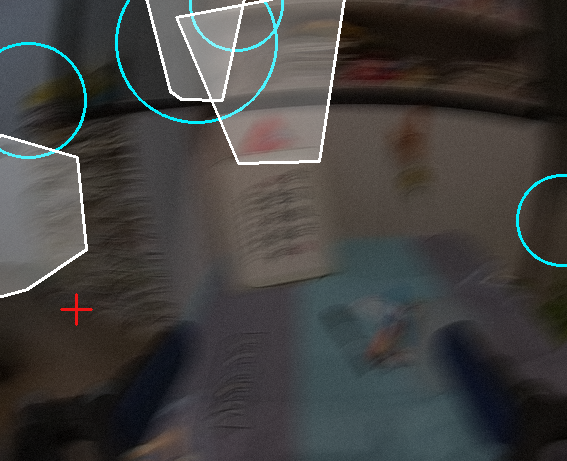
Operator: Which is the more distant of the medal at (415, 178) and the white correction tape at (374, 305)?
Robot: the medal
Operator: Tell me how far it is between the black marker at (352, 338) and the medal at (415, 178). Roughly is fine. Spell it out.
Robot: fifty-four centimetres
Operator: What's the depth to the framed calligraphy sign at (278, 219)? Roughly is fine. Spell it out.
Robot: fifty-two centimetres
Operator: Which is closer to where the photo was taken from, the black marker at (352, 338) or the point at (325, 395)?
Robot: the point at (325, 395)
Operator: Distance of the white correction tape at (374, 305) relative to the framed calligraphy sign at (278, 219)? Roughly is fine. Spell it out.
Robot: twenty-two centimetres
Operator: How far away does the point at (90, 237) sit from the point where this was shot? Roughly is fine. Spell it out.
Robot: one hundred six centimetres
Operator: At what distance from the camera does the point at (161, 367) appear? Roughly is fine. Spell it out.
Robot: eight centimetres
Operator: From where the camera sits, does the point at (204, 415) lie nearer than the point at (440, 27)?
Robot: yes
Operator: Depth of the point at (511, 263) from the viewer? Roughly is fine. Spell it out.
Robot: eighty centimetres
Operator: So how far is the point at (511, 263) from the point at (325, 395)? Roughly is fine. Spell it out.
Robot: ninety centimetres
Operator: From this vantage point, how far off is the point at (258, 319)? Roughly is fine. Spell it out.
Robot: forty-four centimetres
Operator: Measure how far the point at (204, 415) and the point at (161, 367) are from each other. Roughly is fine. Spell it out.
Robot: twenty-six centimetres
